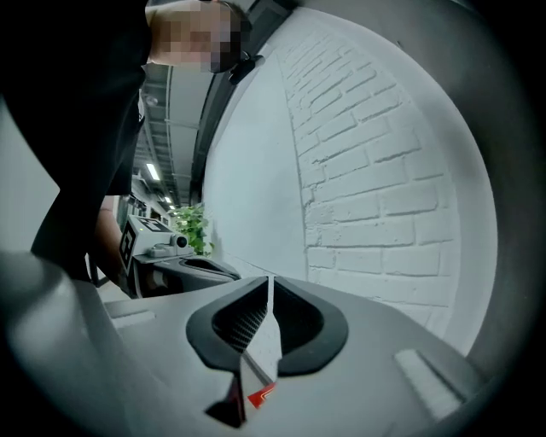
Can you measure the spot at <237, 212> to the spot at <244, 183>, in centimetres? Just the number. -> 21.7
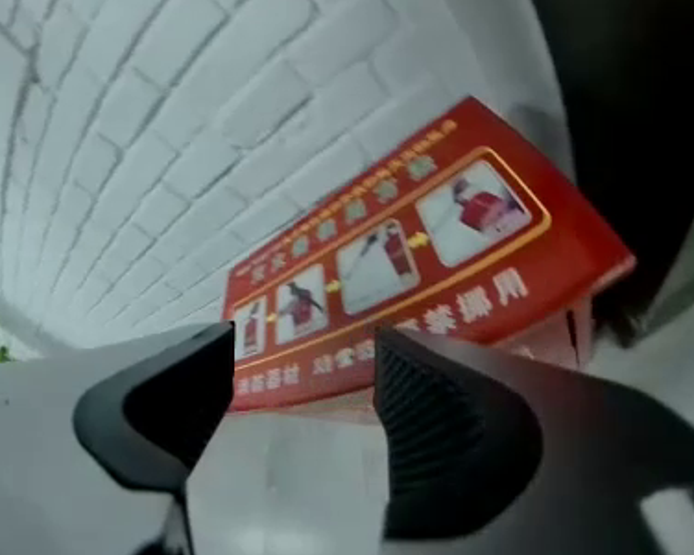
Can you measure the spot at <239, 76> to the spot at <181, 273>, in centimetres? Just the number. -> 40.4
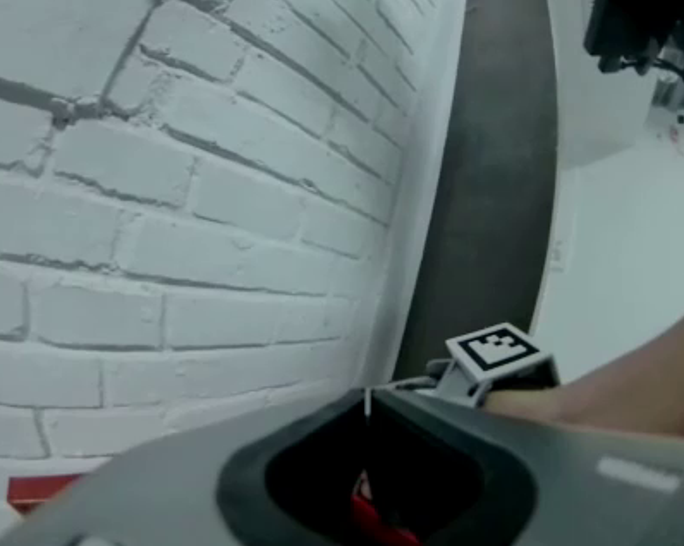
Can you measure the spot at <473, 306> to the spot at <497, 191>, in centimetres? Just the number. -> 18.9
